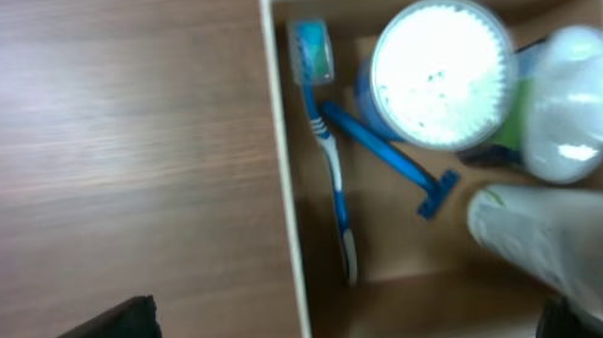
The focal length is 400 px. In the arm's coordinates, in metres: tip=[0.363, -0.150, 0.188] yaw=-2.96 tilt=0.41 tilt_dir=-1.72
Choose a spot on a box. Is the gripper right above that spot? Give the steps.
Box: at (440, 298)
Where the gripper would land: (311, 202)
Offset right in the picture ≈ 0.084 m
Offset up in the picture ≈ -0.058 m
Picture right, in the arm's axes = (cos(yaw), sin(yaw)) = (cos(-2.96), sin(-2.96)) = (-0.984, -0.181)
Picture up, in the arm's axes = (-sin(yaw), cos(yaw)) = (0.181, -0.984)
Move = offset right × picture right + offset up × picture up = 0.084 × (-0.984, -0.181) + (-0.058) × (0.181, -0.984) = (-0.093, 0.042) m
Target = tip + move = (0.363, -0.150) + (-0.093, 0.042) = (0.270, -0.108) m
Distance to move = √((-0.093)² + 0.042²) = 0.102 m
Lined up (within 0.02 m)? 0.102 ≥ 0.02, so no
